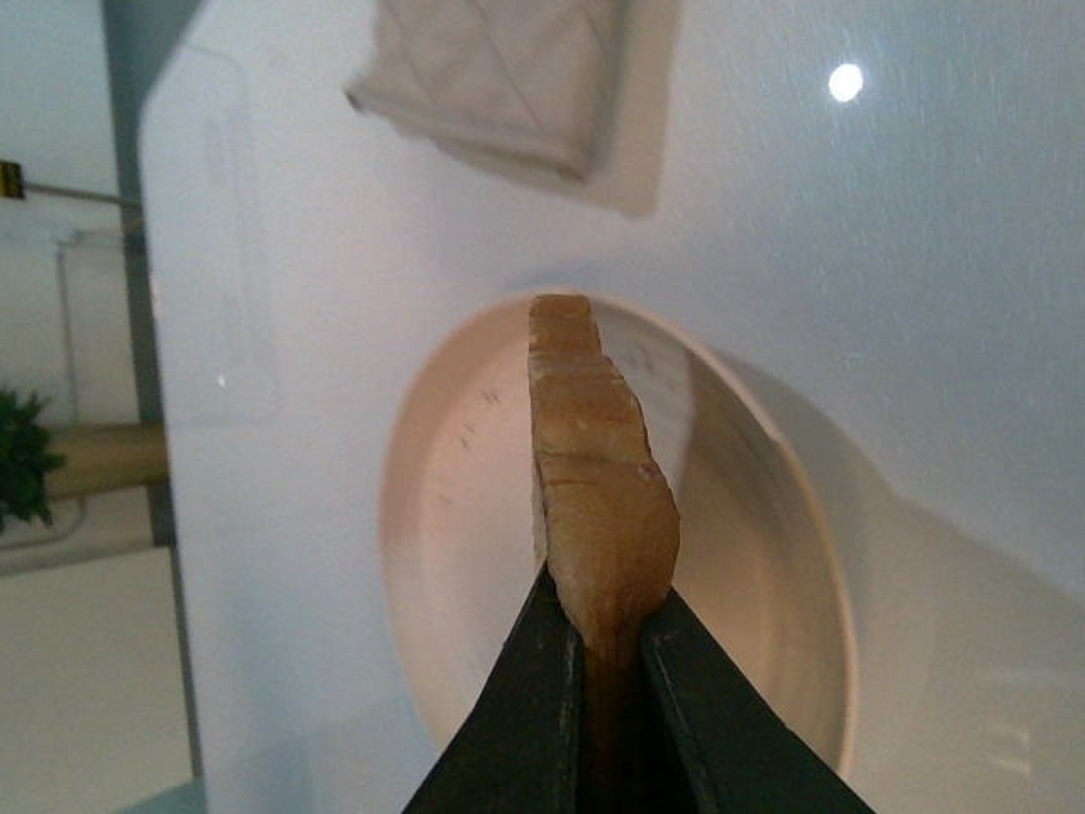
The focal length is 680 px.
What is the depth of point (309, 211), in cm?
43.2
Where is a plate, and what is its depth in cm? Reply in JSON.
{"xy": [441, 509], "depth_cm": 31.6}
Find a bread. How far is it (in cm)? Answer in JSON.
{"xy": [594, 492], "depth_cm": 8.9}
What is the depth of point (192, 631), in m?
0.627
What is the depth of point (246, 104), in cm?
49.5
